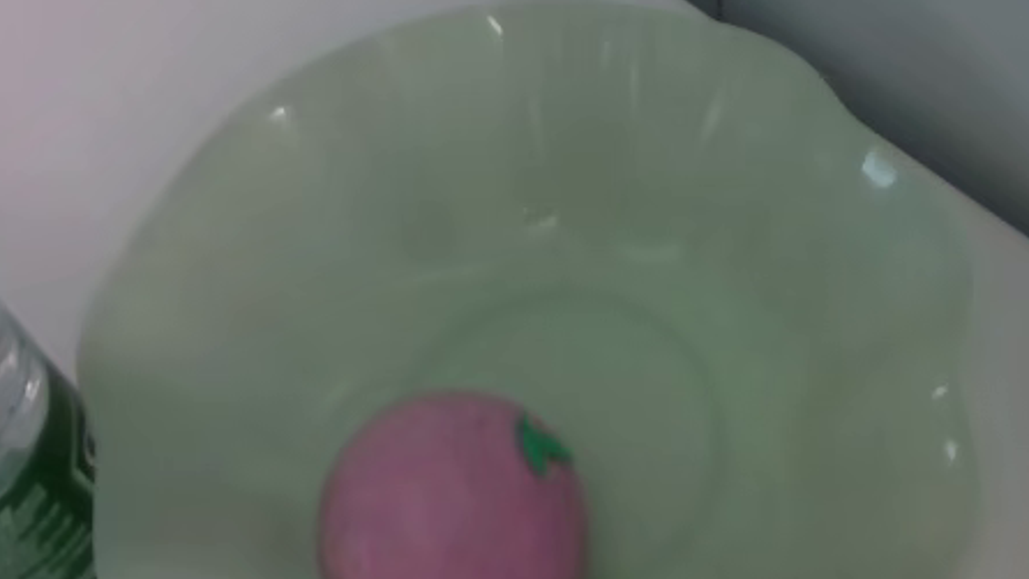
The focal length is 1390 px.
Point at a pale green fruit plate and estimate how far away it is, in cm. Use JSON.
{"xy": [617, 220], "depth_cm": 40.5}
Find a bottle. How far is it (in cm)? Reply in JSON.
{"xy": [12, 446], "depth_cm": 29.0}
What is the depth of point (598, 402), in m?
0.387
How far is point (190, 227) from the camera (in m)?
0.358
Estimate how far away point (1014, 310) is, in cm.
39.8
